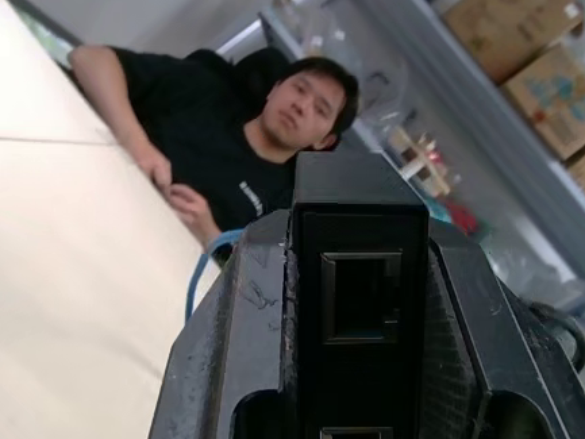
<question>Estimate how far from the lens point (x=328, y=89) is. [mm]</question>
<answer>Roughly 1202 mm.</answer>
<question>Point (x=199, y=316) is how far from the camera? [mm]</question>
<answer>It's about 71 mm away.</answer>
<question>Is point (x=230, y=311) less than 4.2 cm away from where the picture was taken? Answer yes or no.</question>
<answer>no</answer>
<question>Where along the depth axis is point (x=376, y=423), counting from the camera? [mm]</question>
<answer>Point (x=376, y=423) sits about 78 mm away.</answer>
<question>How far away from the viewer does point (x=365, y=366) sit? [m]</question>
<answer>Point (x=365, y=366) sits about 0.077 m away.</answer>
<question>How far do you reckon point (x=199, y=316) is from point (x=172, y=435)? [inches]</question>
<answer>About 0.7 in apart.</answer>
